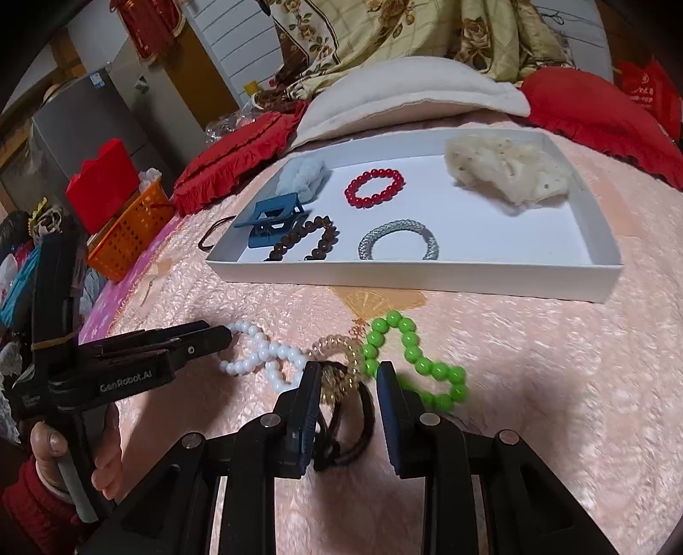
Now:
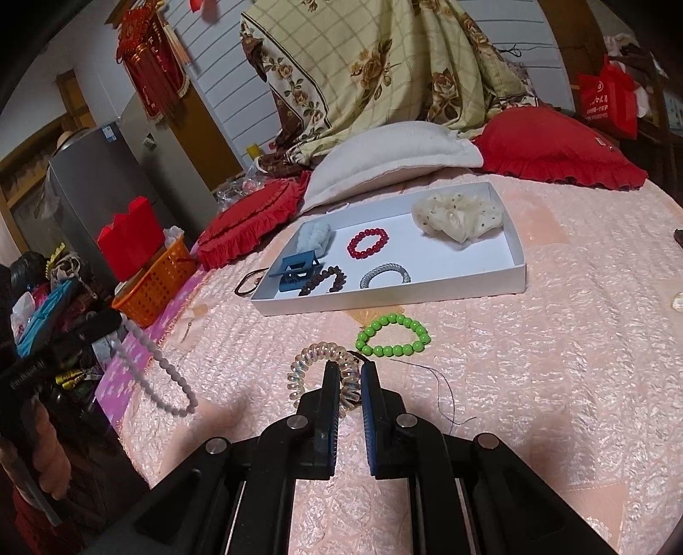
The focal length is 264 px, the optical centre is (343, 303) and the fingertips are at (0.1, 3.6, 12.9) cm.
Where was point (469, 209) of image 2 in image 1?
[525, 161]
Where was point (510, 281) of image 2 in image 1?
[592, 284]
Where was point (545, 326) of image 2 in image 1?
[629, 367]
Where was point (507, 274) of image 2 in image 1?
[591, 274]
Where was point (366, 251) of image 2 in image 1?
[371, 198]
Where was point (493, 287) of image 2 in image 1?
[566, 287]
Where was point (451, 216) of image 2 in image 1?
[504, 164]
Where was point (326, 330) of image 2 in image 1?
[301, 316]
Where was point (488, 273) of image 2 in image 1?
[565, 268]
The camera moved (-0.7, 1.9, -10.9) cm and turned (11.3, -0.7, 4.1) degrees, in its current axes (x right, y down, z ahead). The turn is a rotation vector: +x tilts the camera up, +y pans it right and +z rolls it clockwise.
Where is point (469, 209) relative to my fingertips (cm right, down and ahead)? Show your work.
Same point in image 1: (525, 161)
Lens distortion: too large to triangulate
Depth ≈ 28.7 cm
Right of the camera ≈ 15.6 cm
Down from the camera ≈ -11.7 cm
From the fingertips = (right, down, depth) − fingertips = (15.6, -11.7, 28.7) − (0.1, 3.6, 12.9) = (15.5, -15.3, 15.8) cm
Would closing now pinch that exact spot? no
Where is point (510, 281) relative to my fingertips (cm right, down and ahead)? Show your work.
Same point in image 1: (592, 284)
Lens distortion: too large to triangulate
Depth ≈ 20.6 cm
Right of the camera ≈ 15.3 cm
Down from the camera ≈ -1.9 cm
From the fingertips = (right, down, depth) − fingertips = (15.3, -1.9, 20.6) − (0.1, 3.6, 12.9) = (15.2, -5.5, 7.7) cm
Would closing now pinch that exact spot? no
